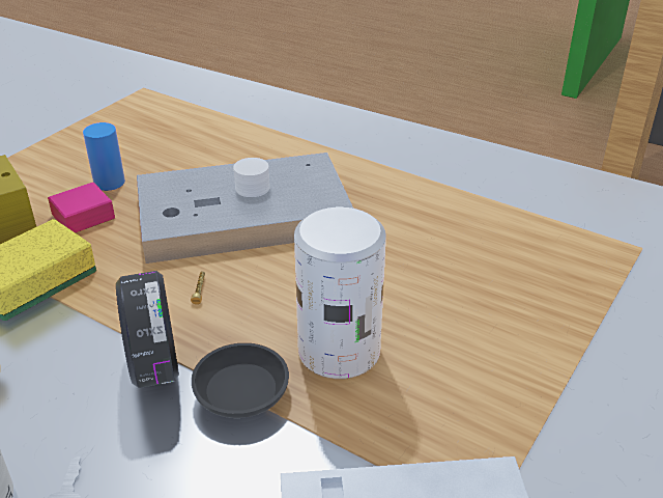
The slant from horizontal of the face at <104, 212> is 90 deg.
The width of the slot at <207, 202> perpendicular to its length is 13mm.
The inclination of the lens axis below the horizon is 37 deg.
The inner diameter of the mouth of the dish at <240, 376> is 68mm.
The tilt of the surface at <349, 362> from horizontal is 90 deg.
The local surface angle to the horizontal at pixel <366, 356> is 90 deg.
